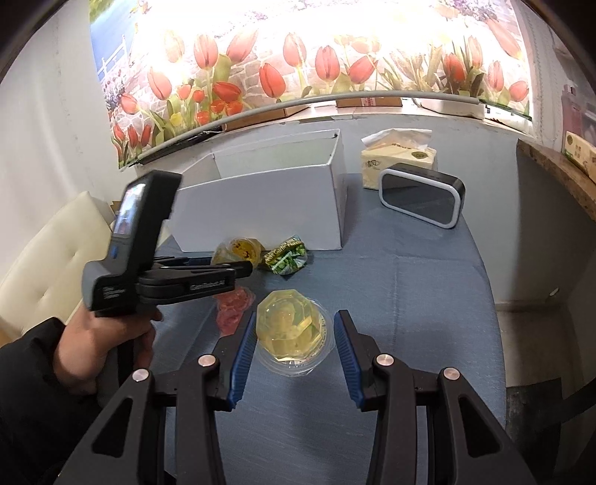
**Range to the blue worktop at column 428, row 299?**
Approx. 21.5 centimetres.

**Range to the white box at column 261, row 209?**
Approx. 28.7 centimetres.

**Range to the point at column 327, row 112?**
Approx. 54.8 centimetres.

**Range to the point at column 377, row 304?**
Approx. 22.7 centimetres.

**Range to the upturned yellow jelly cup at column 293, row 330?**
Approx. 9.9 centimetres.

